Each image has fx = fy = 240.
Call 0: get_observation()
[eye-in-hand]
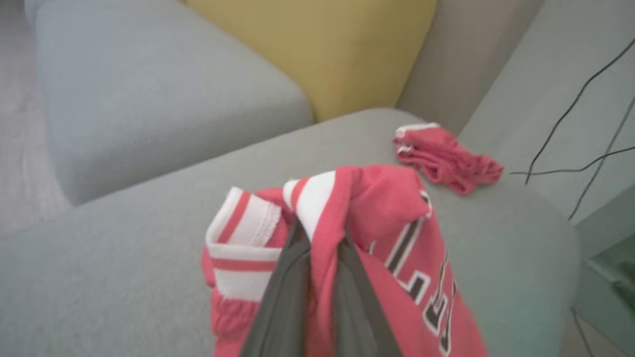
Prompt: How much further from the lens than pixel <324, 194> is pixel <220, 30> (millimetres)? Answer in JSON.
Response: {"estimate_mm": 769}

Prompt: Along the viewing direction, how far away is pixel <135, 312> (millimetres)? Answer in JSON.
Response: {"estimate_mm": 206}

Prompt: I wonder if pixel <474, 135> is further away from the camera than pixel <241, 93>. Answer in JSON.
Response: {"estimate": true}

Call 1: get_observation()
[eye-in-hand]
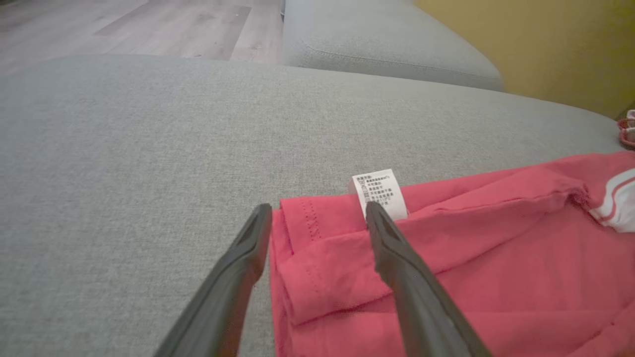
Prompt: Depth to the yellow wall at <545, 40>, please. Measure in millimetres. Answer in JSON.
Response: {"estimate_mm": 546}

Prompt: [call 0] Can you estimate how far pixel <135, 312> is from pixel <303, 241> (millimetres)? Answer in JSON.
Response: {"estimate_mm": 220}

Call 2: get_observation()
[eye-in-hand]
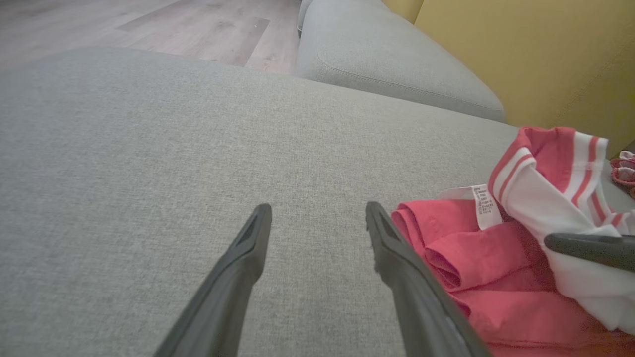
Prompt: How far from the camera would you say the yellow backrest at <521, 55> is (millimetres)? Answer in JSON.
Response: {"estimate_mm": 664}

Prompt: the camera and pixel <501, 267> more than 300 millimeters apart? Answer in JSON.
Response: {"estimate": false}

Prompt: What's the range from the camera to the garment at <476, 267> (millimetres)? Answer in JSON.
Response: {"estimate_mm": 145}

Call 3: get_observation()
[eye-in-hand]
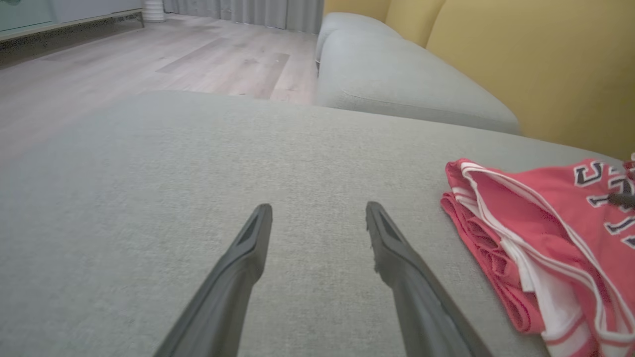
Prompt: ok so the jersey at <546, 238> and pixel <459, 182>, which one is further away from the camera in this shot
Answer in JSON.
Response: {"estimate": "pixel <459, 182>"}

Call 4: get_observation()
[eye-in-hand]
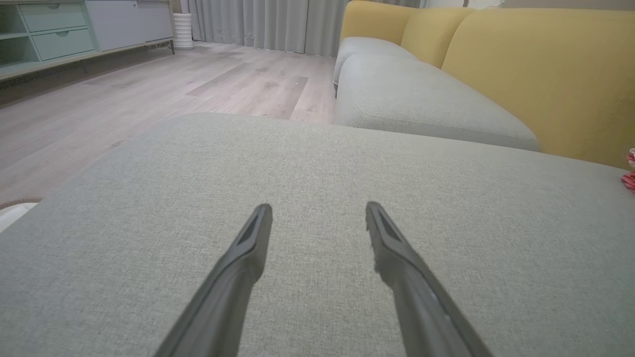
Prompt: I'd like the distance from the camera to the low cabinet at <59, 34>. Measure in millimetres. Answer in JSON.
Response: {"estimate_mm": 1370}

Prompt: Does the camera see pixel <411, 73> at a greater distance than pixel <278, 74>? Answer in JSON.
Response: {"estimate": false}

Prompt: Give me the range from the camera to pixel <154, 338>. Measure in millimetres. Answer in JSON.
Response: {"estimate_mm": 155}

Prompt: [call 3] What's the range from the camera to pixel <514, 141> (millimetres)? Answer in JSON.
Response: {"estimate_mm": 408}

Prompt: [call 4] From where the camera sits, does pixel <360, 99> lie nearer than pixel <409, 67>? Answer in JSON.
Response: {"estimate": true}

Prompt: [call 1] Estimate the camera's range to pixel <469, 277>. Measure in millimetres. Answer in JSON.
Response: {"estimate_mm": 147}

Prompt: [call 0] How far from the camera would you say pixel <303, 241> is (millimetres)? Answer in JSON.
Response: {"estimate_mm": 79}

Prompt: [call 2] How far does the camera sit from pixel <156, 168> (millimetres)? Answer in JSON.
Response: {"estimate_mm": 174}

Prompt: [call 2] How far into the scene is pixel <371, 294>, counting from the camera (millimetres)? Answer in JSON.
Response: {"estimate_mm": 146}

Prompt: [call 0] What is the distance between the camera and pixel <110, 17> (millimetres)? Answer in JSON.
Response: {"estimate_mm": 761}

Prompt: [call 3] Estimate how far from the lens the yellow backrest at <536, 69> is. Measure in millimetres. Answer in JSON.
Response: {"estimate_mm": 680}

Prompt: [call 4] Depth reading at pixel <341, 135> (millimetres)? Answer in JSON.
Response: {"estimate_mm": 414}

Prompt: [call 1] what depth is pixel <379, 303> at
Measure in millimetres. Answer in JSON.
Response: {"estimate_mm": 128}

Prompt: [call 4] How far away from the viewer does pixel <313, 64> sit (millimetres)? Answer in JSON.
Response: {"estimate_mm": 2843}

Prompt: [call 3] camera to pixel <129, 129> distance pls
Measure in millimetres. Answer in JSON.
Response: {"estimate_mm": 294}

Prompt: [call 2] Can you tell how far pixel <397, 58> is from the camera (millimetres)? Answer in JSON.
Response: {"estimate_mm": 613}

